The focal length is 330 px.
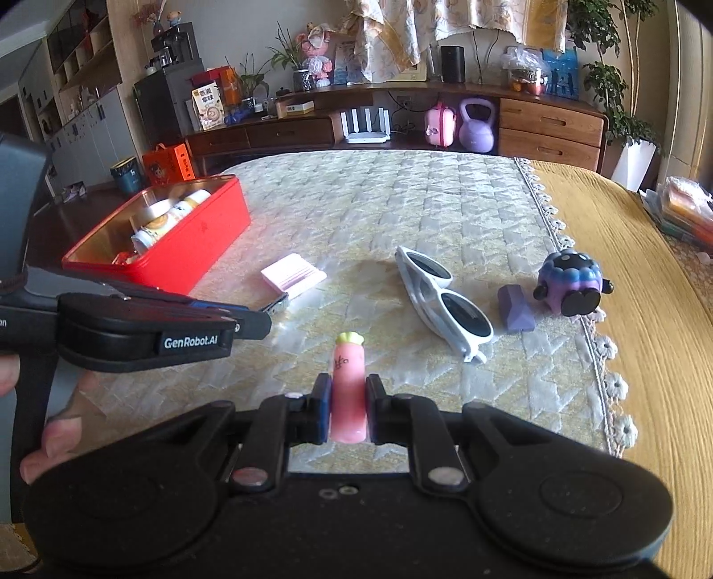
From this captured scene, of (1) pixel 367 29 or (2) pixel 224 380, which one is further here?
(1) pixel 367 29

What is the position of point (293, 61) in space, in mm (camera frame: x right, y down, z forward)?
(-314, -1353, 1471)

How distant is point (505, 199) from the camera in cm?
34.8

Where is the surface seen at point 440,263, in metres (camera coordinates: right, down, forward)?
(0.078, -0.035, 0.276)

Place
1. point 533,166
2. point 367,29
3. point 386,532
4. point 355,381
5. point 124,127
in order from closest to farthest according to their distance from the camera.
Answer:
point 386,532, point 355,381, point 533,166, point 367,29, point 124,127

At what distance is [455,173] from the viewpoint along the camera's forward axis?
419 mm

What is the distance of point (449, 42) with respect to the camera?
4.050 feet

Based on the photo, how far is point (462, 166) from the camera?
438mm

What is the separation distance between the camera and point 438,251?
289mm

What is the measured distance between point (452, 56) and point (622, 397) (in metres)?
1.717

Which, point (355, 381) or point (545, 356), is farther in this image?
point (545, 356)

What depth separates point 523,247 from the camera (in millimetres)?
280

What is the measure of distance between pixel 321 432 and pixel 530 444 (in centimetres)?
6.0

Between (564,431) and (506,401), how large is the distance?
4.2cm

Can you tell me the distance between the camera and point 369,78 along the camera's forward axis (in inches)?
57.33

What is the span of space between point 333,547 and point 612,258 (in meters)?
0.351

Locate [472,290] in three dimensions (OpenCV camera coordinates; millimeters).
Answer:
(95, -10, 246)

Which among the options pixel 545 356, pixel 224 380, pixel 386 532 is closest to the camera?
pixel 386 532

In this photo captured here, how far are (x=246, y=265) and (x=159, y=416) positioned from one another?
168 millimetres

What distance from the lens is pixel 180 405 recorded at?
19.8 cm

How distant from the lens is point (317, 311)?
0.823ft

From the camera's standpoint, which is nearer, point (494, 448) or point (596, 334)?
point (494, 448)

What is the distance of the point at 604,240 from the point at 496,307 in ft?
0.620
